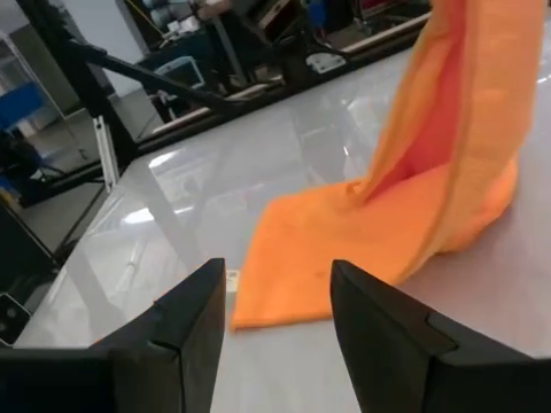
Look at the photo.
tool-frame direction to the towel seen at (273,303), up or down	down
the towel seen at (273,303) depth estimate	28.5 cm
